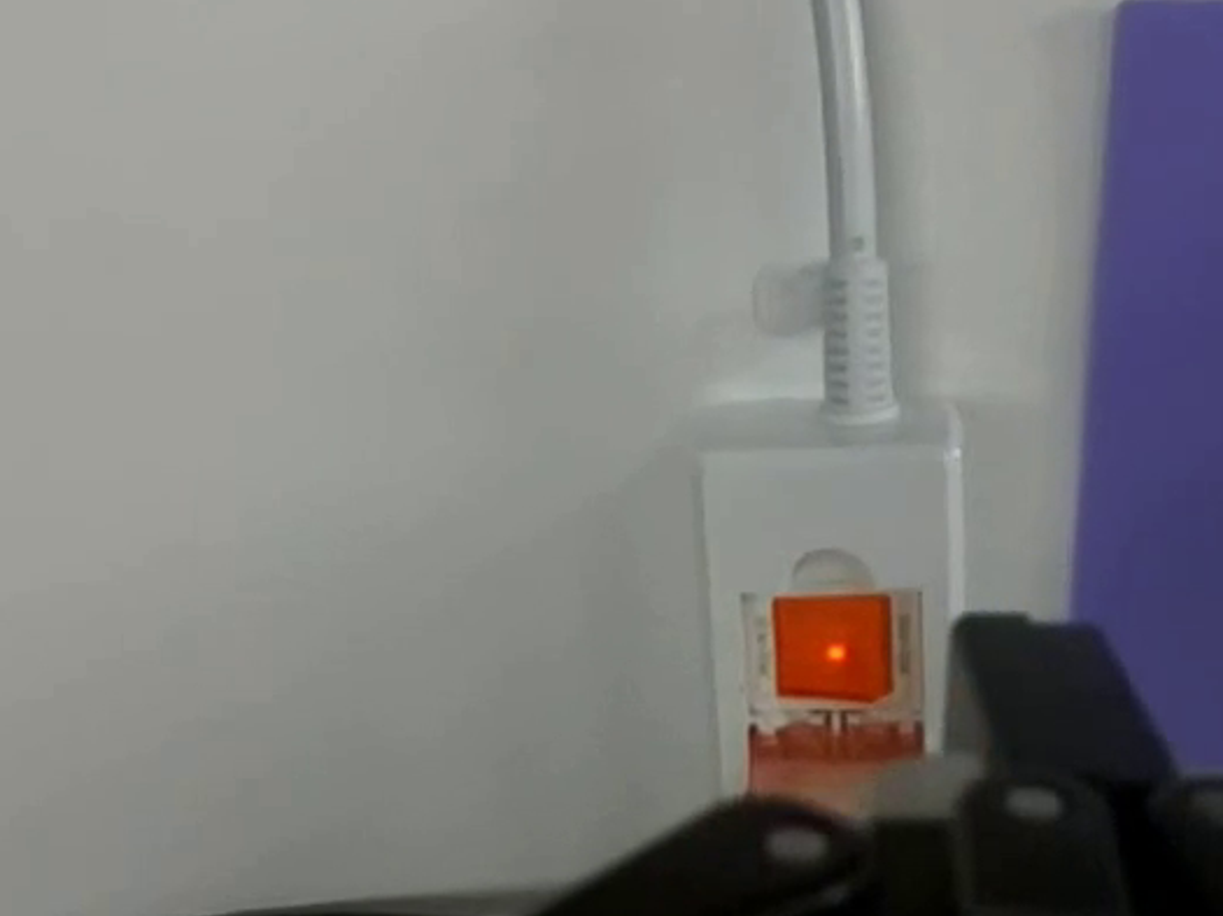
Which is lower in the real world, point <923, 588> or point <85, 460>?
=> Point <85, 460>.
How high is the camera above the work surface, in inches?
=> 13.2in.
